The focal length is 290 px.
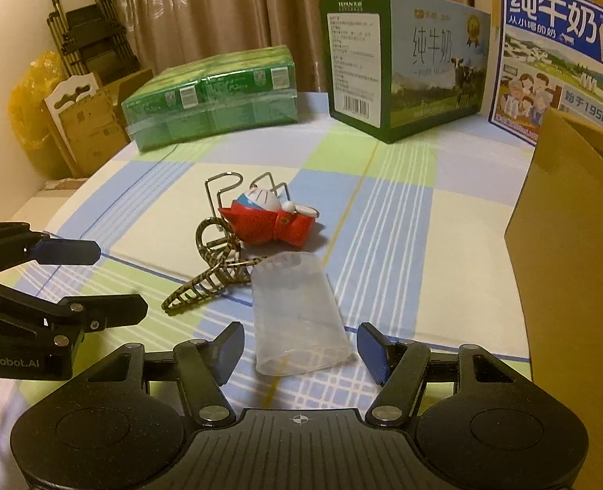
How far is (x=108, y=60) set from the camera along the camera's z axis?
3.971 ft

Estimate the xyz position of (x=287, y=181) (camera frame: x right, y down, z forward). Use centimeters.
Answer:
(-1.5, -6.8, 30.9)

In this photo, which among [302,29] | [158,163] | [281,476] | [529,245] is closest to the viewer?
[281,476]

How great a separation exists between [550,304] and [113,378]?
22.2 centimetres

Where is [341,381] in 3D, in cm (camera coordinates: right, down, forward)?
(2.4, 8.1, 16.1)

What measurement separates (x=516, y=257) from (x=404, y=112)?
230 mm

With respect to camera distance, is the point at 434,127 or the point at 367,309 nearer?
the point at 367,309

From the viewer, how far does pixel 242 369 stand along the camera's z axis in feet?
0.562

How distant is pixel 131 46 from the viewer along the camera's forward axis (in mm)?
1291

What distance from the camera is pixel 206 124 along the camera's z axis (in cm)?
39.7

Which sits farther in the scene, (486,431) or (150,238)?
(150,238)

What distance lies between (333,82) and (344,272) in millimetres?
297

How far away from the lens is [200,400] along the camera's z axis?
6.0 centimetres

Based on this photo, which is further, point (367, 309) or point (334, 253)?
point (334, 253)

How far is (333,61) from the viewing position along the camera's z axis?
13.64 inches

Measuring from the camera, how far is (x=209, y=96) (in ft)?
1.205

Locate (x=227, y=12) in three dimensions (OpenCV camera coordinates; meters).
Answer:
(-0.353, -1.128, 1.063)

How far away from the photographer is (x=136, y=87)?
863 millimetres

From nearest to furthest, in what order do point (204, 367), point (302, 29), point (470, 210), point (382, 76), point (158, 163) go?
point (204, 367) < point (470, 210) < point (382, 76) < point (158, 163) < point (302, 29)

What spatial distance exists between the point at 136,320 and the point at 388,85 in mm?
337

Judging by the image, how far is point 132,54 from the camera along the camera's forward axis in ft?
4.353

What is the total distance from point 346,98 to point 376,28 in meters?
0.121

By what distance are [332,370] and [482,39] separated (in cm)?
52.3
